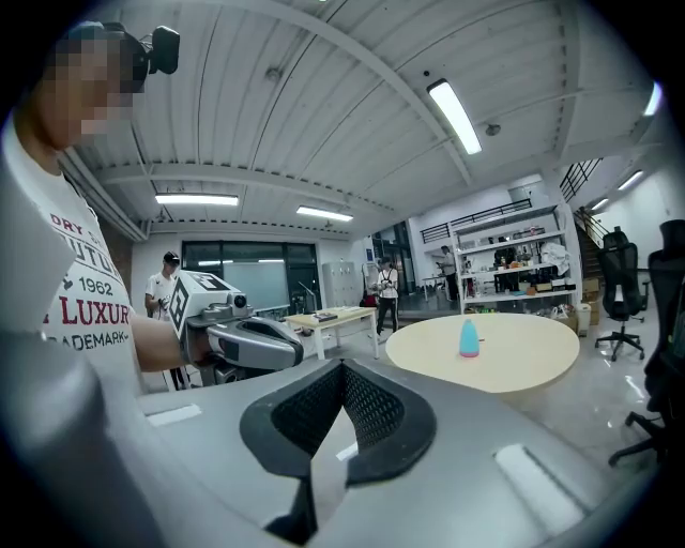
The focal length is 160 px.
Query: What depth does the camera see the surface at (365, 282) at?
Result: 531 cm
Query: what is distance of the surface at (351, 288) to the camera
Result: 463 cm
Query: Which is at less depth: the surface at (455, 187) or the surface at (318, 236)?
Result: the surface at (455, 187)
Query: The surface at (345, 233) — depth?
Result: 516 cm
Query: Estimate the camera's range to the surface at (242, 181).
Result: 184 cm
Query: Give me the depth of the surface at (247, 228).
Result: 352 cm
